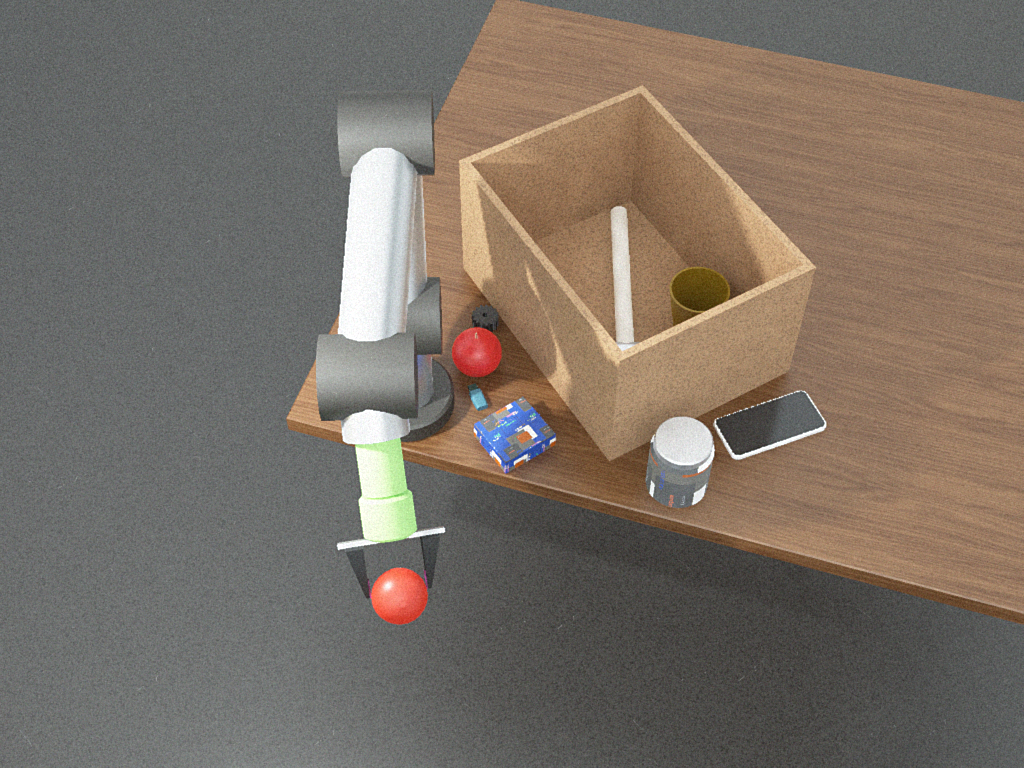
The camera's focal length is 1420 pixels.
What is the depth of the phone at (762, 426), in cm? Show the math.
Actual span ≈ 14.3 cm
Endpoints: (722, 441), (816, 408)
Span in the image = sqrt((816 - 722)^2 + (441 - 408)^2) = 100 px
Depth = focal length * actual span / span in the image = 1420 * 14.3 / 100 = 203.1 cm
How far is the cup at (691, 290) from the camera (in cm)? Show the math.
Actual span ≈ 8.1 cm
Endpoints: (671, 301), (722, 276)
Span in the image = sqrt((722 - 671)^2 + (301 - 276)^2) = 57 px
Depth = focal length * actual span / span in the image = 1420 * 8.1 / 57 = 201.8 cm
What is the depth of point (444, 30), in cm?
341.0
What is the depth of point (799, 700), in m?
2.380
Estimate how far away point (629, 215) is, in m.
2.167
